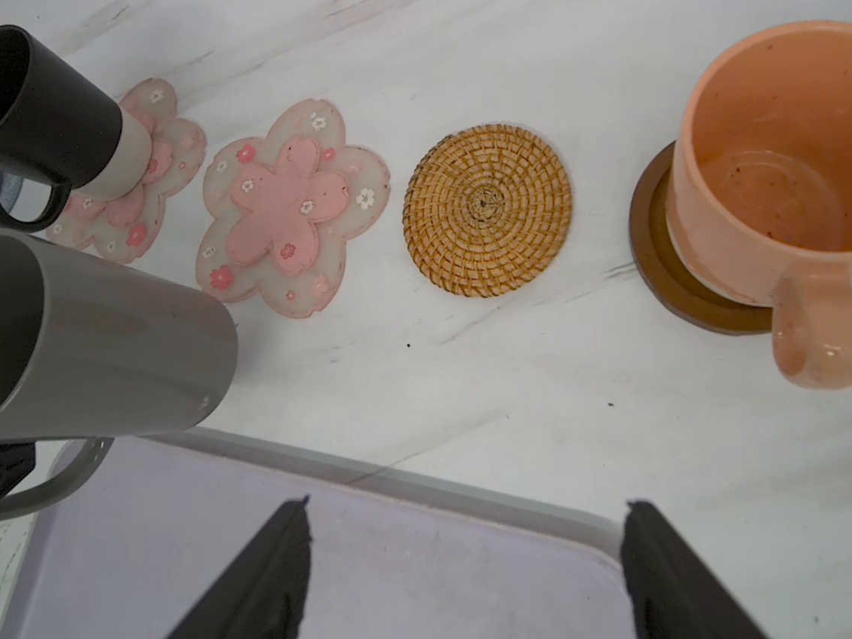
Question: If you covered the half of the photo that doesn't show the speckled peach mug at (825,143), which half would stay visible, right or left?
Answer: right

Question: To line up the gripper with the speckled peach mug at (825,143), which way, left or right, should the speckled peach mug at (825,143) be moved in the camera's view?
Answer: left

